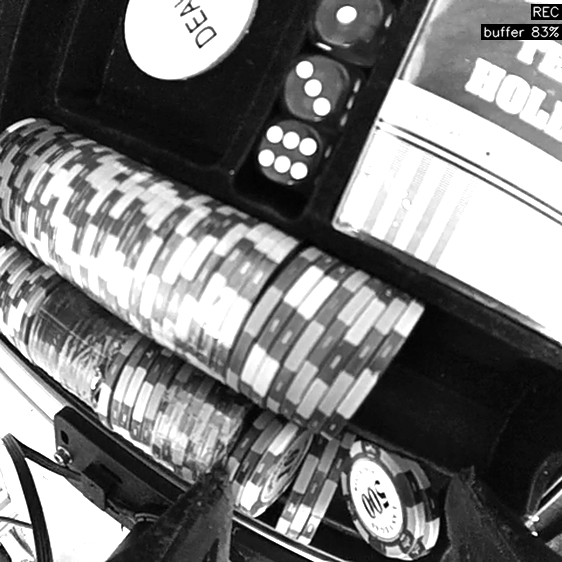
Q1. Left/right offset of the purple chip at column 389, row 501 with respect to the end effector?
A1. 14mm right.

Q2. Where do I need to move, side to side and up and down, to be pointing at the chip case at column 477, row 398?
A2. 41mm right; 13mm up.

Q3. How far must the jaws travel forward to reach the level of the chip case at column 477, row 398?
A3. ~23mm.

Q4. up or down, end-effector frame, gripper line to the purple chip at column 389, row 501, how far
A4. 10mm down.

